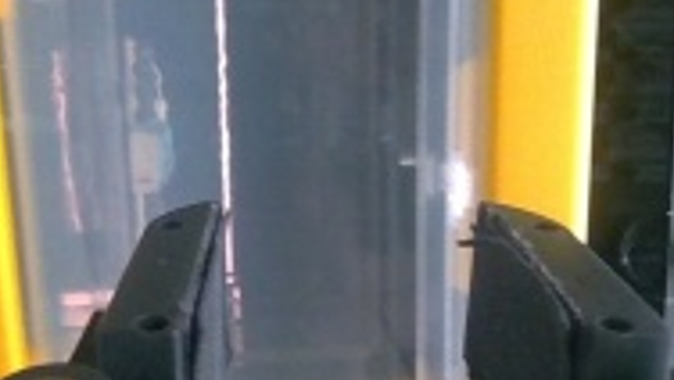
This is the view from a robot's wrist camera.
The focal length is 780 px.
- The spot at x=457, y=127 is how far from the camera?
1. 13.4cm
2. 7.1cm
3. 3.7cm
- 1.
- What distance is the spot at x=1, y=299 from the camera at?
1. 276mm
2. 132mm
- 2.
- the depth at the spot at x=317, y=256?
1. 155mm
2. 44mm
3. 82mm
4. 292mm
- 1.
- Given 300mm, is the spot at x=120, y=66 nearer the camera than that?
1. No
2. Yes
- 2.
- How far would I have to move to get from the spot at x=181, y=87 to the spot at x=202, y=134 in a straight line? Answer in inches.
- 0.4in
